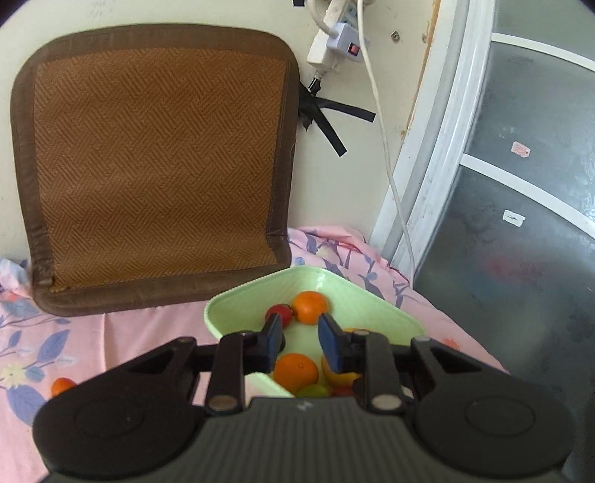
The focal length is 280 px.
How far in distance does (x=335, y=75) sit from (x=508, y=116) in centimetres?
31.6

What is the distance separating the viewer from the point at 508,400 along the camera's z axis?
49 mm

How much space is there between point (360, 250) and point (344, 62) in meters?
0.341

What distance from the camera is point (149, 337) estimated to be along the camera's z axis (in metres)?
0.238

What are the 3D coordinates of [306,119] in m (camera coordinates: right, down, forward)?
(0.003, -0.203, 0.380)

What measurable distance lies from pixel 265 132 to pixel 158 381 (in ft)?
1.129

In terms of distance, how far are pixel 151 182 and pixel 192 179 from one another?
0.053 meters

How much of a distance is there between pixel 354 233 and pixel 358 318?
0.258m

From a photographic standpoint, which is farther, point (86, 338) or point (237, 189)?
point (237, 189)

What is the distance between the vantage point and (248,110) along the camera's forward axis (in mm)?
316

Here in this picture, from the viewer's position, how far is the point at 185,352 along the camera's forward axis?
0.085 m

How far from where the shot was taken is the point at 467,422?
4.6cm

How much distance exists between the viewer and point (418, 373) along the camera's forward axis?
0.264 ft

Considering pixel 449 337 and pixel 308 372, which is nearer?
pixel 308 372

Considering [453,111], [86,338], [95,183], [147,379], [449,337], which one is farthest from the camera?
[453,111]

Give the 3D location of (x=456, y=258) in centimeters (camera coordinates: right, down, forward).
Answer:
(29.4, 0.6, 47.7)

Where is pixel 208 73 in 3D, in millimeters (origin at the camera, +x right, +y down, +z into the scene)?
(-114, -217, 263)

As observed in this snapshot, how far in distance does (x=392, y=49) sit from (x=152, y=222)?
19.70 inches

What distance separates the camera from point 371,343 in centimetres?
9.6

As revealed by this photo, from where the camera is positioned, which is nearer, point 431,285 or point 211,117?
point 211,117

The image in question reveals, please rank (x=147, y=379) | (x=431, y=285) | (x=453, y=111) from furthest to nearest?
(x=431, y=285)
(x=453, y=111)
(x=147, y=379)

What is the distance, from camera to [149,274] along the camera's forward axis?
312 mm

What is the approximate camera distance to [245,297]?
270mm
